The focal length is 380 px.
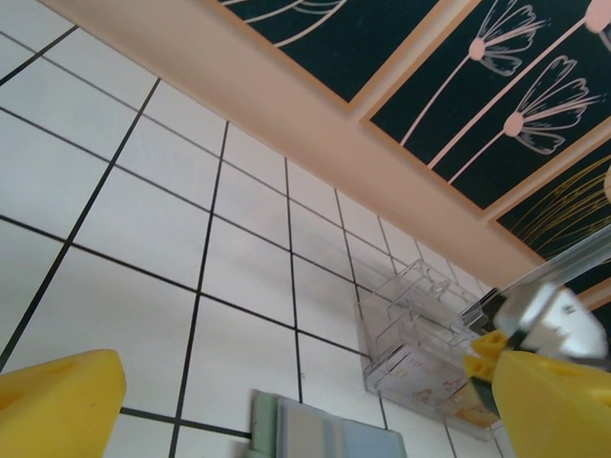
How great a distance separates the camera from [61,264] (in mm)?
245

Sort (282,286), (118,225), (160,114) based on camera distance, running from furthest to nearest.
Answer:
(160,114) > (282,286) > (118,225)

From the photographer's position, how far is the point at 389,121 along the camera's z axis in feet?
1.88

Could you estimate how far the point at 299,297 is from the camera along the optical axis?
38.2 cm

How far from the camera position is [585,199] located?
0.71 meters

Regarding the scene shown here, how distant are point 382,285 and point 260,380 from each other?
261 mm

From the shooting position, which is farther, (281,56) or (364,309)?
(281,56)

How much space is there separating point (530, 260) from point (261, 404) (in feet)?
2.49

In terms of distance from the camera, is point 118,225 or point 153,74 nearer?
point 118,225

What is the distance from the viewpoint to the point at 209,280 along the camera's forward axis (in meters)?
0.32

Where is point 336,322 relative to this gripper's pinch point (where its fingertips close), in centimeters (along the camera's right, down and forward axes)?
(3.3, 6.1, 30.1)

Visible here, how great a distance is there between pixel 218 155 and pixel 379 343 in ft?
0.94

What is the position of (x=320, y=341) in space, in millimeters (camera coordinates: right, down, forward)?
(16, 105, 361)

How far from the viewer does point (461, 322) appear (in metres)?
0.43

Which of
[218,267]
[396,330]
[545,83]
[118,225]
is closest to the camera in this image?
[118,225]

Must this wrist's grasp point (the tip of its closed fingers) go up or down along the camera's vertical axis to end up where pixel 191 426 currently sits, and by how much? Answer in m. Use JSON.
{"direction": "down", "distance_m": 0.088}

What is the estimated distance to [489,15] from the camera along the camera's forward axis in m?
0.48

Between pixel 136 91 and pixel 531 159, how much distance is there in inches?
24.32

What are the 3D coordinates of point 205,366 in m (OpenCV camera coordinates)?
(-0.069, 0.096, 0.266)

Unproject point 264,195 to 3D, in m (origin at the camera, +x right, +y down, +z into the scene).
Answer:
(-0.047, -0.044, 0.462)

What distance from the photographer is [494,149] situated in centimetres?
62.0

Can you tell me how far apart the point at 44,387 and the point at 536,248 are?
90.1 centimetres

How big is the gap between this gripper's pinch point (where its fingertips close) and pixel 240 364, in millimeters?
209

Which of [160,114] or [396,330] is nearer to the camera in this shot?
[160,114]

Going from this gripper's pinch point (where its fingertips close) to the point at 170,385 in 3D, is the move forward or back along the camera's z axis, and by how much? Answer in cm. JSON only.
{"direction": "forward", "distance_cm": 14.7}

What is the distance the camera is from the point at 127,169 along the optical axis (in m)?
0.34

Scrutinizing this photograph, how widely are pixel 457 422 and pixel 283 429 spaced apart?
0.819 ft
